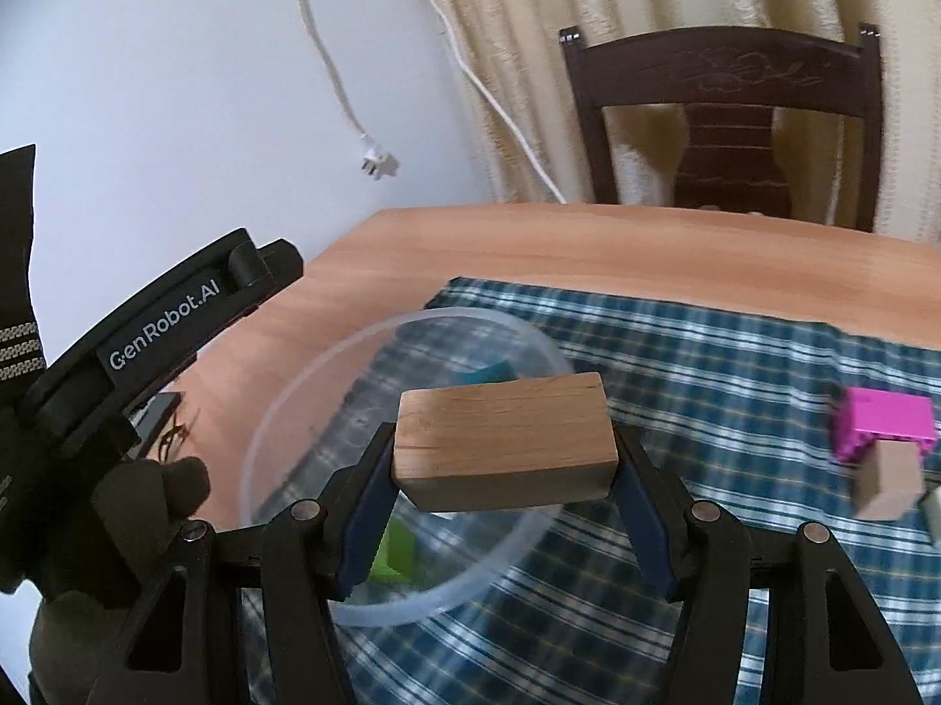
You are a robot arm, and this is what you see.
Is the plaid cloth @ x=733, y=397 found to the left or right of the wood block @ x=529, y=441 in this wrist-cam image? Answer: right
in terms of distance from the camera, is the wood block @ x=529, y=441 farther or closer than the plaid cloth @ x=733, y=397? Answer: closer
